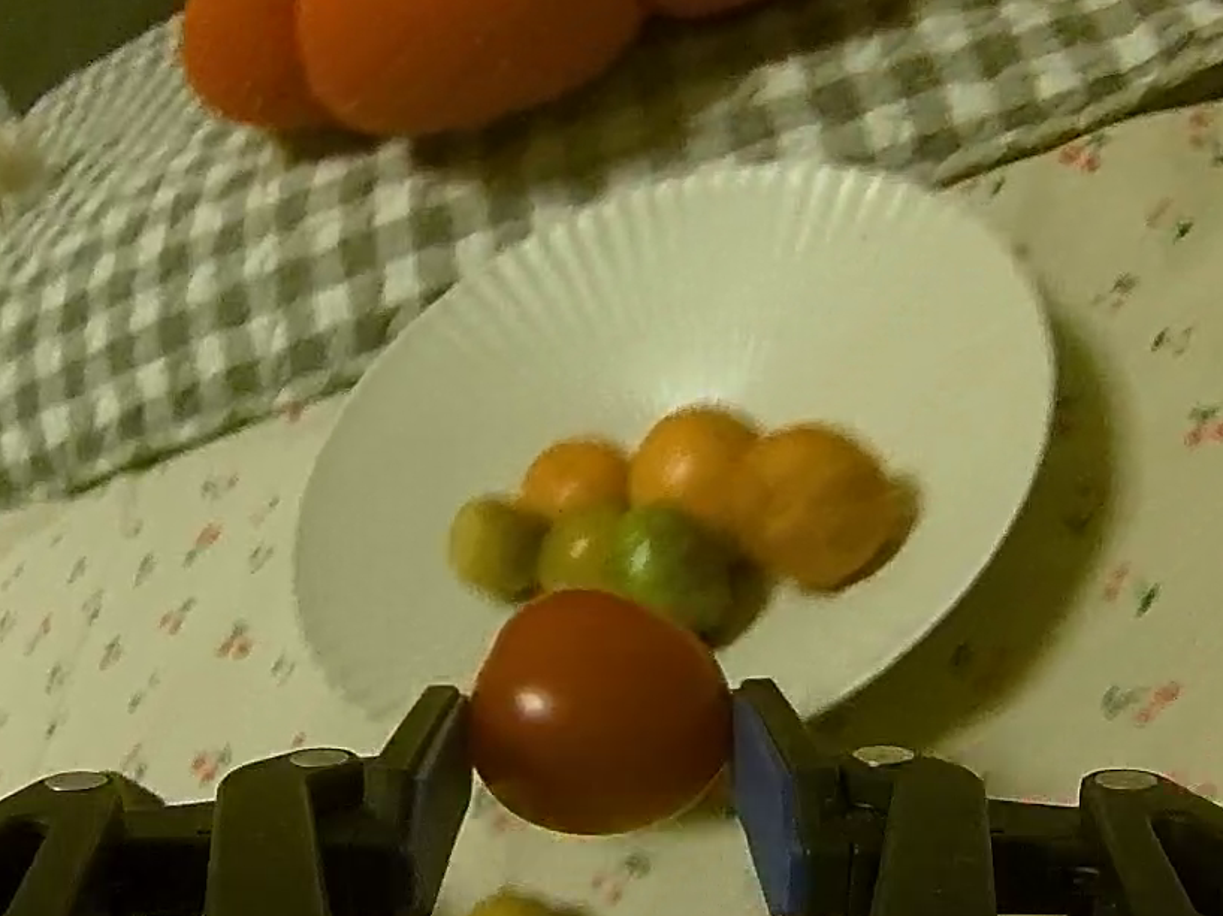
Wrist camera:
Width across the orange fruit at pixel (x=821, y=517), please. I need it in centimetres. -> 3.8
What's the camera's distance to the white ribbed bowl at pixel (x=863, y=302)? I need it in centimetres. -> 31.1
